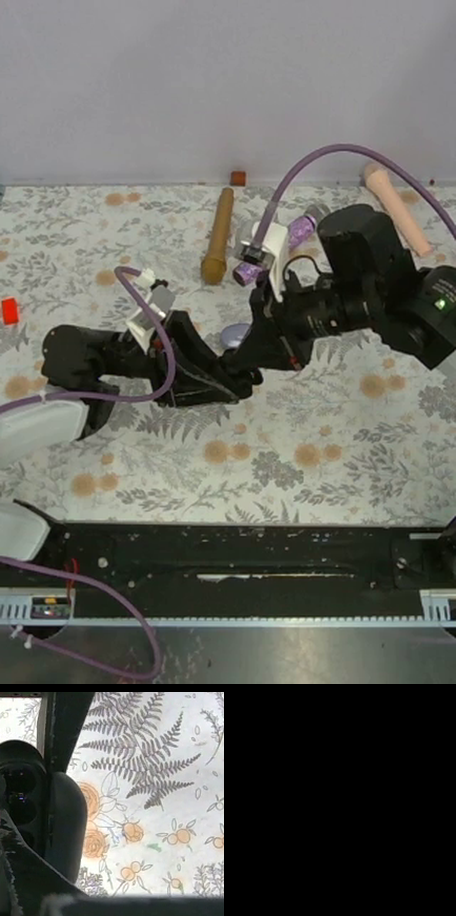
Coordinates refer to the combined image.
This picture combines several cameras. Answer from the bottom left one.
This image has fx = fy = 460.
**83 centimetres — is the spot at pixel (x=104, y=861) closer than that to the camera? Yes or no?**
Yes

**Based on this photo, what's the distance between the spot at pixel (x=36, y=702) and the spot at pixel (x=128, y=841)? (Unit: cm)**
17 centimetres

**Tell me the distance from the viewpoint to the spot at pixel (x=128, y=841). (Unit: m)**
0.45 metres

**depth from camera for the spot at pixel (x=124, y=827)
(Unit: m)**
0.45 metres

